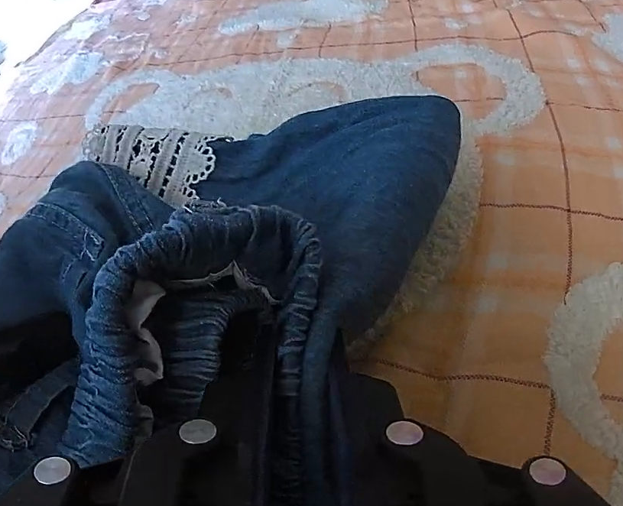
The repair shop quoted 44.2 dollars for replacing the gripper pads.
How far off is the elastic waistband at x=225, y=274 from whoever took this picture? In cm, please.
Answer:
From where the picture was taken, the elastic waistband at x=225, y=274 is about 11.0 centimetres away.
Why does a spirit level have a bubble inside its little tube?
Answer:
The bubble rises to the highest point of the tube, so it sits in the middle when the surface is level.
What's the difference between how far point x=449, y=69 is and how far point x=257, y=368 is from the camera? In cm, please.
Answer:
Measured from the camera, point x=449, y=69 sits behind point x=257, y=368 by 17.0 centimetres.
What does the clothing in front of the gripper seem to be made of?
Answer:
Denim
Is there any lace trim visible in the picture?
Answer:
Yes, there is
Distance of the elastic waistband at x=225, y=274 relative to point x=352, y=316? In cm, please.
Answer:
The real-world distance between point x=352, y=316 and the elastic waistband at x=225, y=274 is approximately 3.3 centimetres.
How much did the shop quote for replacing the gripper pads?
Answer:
The shop quoted 44.2 dollars for the new pads.
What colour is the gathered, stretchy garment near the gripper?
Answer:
Dark blue
